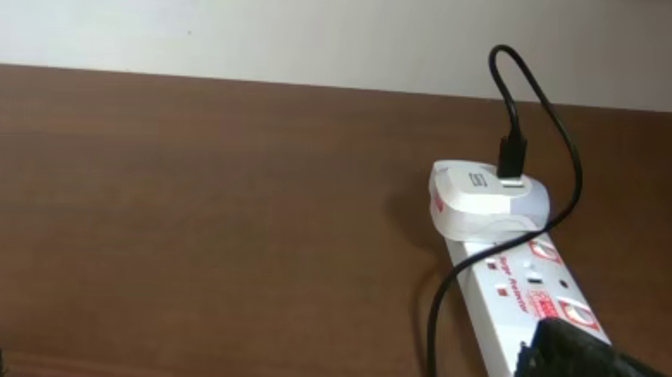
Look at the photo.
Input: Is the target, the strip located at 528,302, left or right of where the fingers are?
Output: The strip located at 528,302? right.
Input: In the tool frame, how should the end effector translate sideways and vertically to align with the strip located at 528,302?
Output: Go 0.147 m to the right and 0.143 m down.
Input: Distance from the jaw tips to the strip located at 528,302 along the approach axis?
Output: I'd say 0.174 m.
